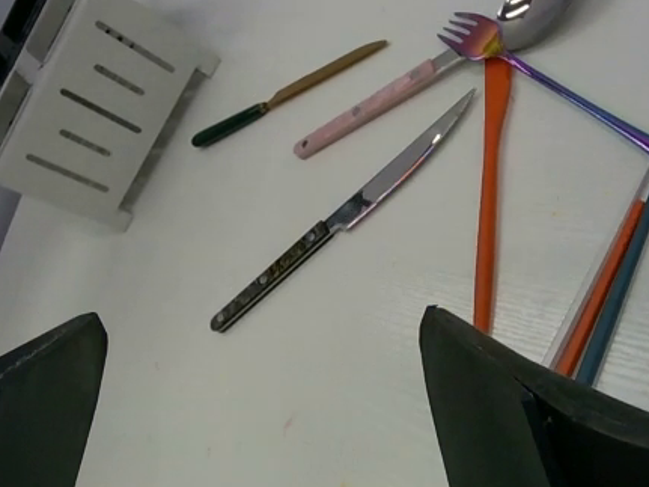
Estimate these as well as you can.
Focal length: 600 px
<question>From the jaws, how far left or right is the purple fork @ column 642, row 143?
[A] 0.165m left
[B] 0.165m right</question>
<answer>B</answer>
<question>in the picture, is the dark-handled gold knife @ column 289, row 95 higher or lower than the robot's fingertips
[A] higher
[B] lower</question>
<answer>A</answer>
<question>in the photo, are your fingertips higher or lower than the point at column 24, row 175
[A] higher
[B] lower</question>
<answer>B</answer>
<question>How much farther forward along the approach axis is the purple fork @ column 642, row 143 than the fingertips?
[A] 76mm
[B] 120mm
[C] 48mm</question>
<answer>B</answer>
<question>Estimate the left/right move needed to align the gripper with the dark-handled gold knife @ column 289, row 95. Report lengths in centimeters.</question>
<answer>1.2cm right.</answer>
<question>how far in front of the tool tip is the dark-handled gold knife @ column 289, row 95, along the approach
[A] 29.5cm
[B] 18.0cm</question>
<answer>A</answer>
